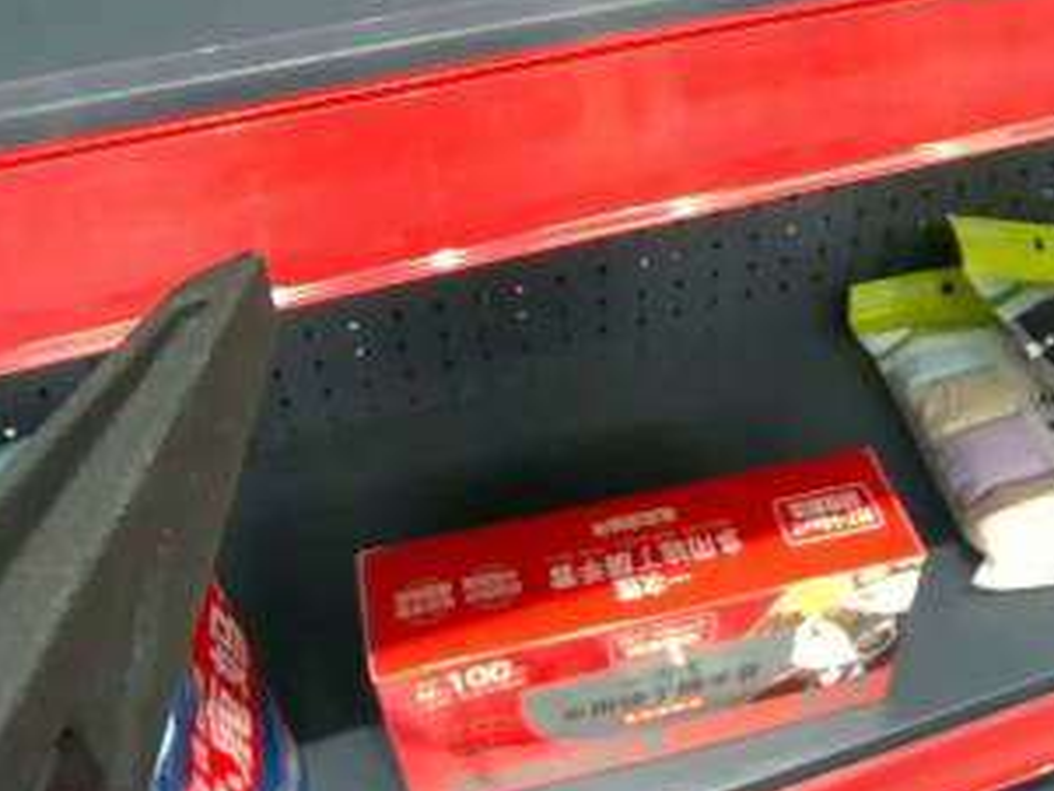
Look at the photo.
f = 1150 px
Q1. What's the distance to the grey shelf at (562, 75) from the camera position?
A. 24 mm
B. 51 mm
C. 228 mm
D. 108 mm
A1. C. 228 mm

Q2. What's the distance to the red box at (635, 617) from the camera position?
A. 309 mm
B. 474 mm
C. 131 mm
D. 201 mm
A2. B. 474 mm

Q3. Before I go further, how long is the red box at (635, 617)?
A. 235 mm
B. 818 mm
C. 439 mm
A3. A. 235 mm

